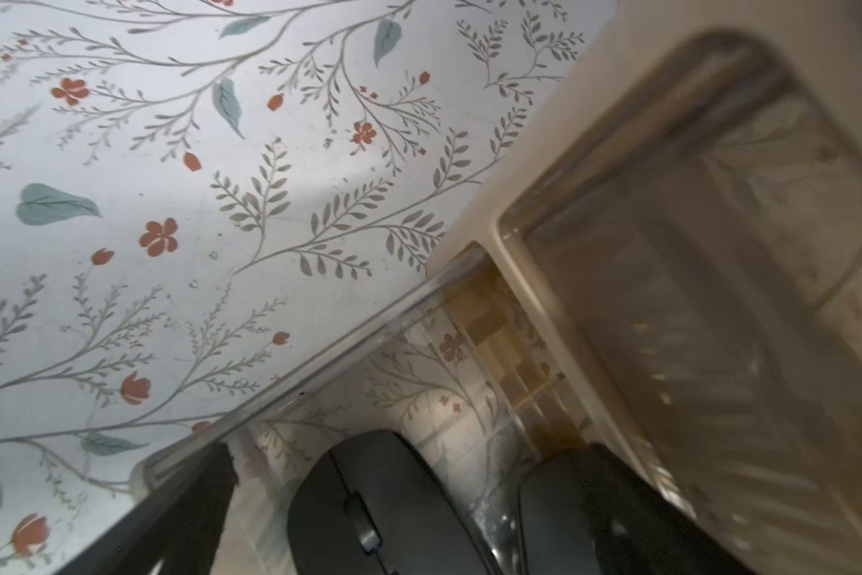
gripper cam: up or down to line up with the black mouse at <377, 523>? Down.
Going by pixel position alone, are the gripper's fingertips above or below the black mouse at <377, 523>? Above.
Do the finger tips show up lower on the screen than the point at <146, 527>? No.
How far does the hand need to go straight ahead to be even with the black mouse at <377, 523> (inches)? 0.6 inches.
